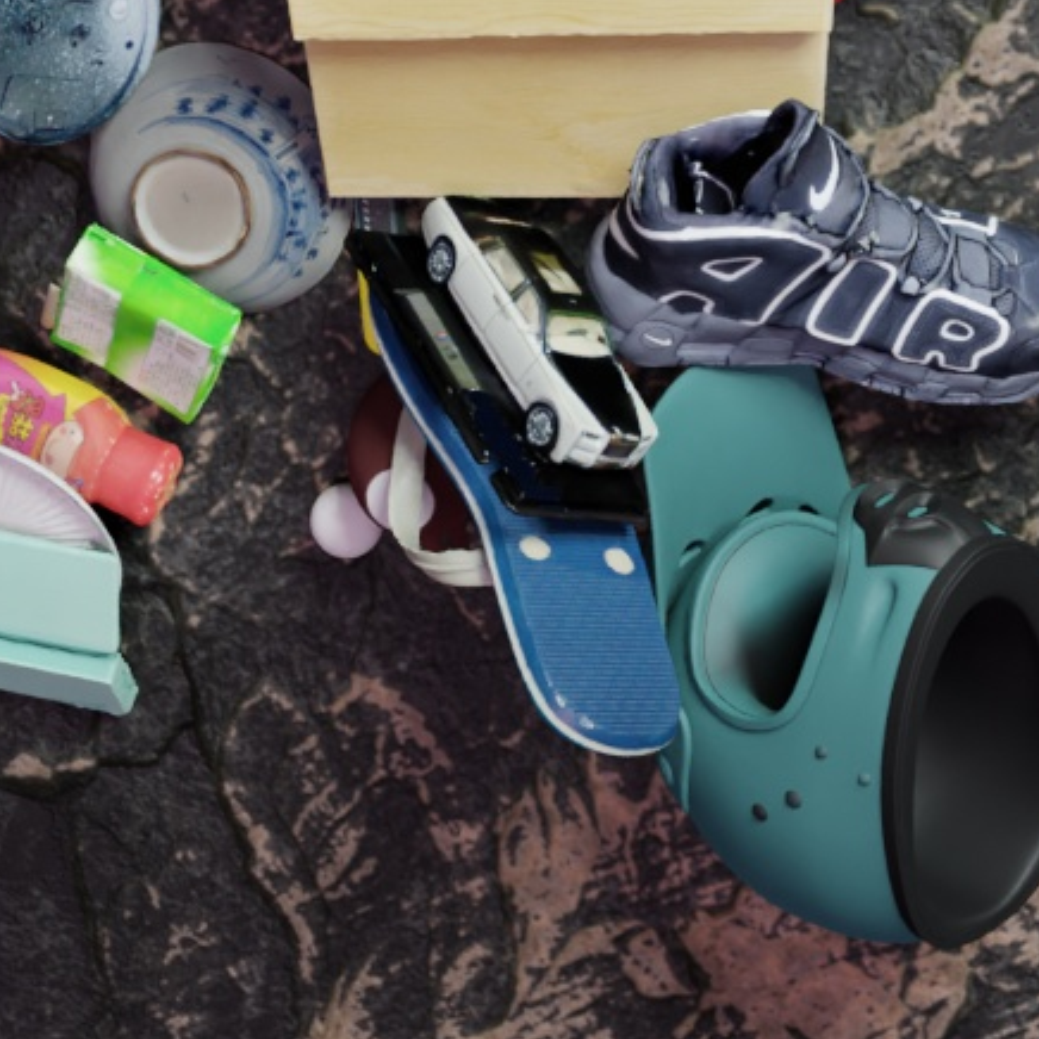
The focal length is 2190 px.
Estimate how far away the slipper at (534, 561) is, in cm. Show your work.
Edge pixels: (370, 280), (584, 748)
Physical size across the view ≈ 25.2 cm
Size in the image = √((584 - 370)² + (748 - 280)²) = 515 px
Distance = focal length × physical size / size in the image = 2190 × 25.2 / 515 = 107.2 cm
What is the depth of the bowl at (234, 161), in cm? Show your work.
Edge pixels: (111, 117), (340, 255)
Physical size across the view ≈ 14.0 cm
Size in the image = √((340 - 111)² + (255 - 117)²) = 267 px
Distance = focal length × physical size / size in the image = 2190 × 14.0 / 267 = 114.8 cm
